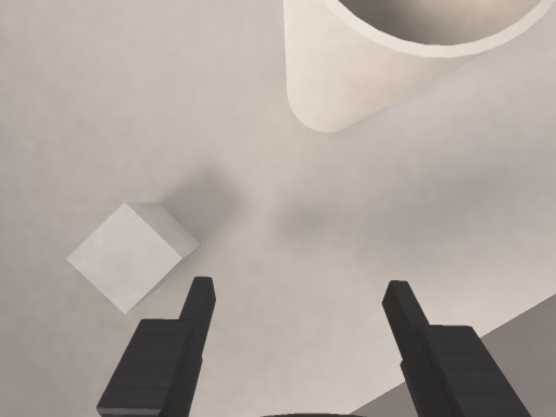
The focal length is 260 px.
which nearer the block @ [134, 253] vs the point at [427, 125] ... The block @ [134, 253]
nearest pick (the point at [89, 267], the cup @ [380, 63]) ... The cup @ [380, 63]
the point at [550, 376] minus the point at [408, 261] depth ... 23 cm
